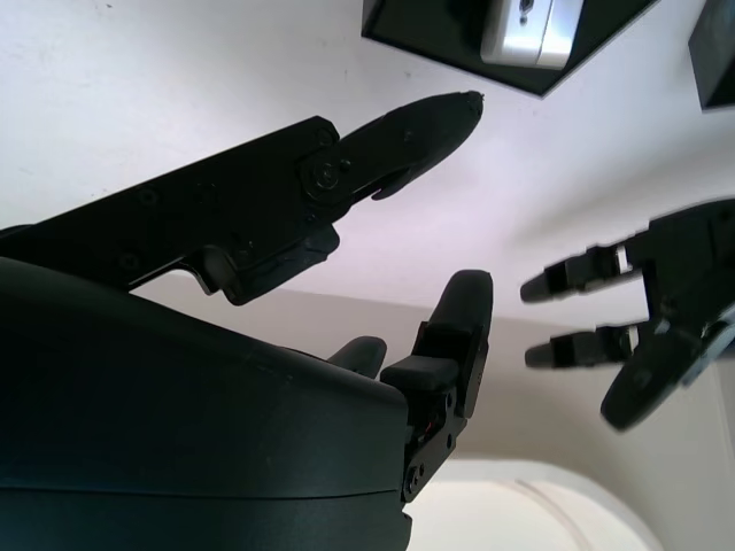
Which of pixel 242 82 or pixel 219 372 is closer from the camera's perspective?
pixel 219 372

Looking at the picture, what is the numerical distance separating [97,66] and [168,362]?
262 millimetres

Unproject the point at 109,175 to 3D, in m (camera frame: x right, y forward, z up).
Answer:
(-0.214, 0.357, 0.081)

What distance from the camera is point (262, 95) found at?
0.862 ft

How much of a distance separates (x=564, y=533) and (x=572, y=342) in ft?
3.059

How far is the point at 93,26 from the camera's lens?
0.221m

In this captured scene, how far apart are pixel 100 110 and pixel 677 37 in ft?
1.056

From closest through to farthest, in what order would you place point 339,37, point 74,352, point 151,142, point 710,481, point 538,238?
1. point 74,352
2. point 339,37
3. point 151,142
4. point 538,238
5. point 710,481

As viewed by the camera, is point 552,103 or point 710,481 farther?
point 710,481

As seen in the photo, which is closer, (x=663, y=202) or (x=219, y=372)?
(x=219, y=372)

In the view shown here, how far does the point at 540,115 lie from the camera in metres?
0.265

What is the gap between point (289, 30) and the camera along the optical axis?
0.712 feet

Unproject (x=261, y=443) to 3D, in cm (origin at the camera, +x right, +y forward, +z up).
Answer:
(-1.7, 6.5, -2.4)

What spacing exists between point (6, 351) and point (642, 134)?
32.0 cm

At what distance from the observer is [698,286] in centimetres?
20.3

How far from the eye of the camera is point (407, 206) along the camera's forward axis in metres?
0.391

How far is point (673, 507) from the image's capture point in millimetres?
895

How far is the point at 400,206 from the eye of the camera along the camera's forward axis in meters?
0.392

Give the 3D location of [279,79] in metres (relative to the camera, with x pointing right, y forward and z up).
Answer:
(-0.054, 0.250, 0.109)

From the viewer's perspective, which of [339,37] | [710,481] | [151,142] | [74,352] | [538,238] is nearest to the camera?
[74,352]

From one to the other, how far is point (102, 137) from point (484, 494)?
3.097 feet

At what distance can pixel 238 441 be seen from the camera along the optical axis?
0.062 m

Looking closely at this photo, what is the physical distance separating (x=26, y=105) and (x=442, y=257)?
384 millimetres
